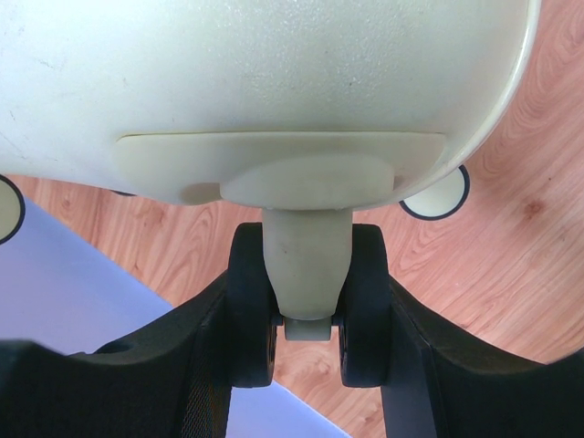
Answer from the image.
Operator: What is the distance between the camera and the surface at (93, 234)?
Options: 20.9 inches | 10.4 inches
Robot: 20.9 inches
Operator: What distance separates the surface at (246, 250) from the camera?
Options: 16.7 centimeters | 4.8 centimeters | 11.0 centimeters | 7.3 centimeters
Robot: 11.0 centimeters
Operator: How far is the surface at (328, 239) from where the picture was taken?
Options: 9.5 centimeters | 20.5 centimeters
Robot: 9.5 centimeters
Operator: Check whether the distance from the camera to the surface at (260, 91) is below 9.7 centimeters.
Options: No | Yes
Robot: Yes
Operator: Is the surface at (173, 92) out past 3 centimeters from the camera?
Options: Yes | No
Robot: Yes
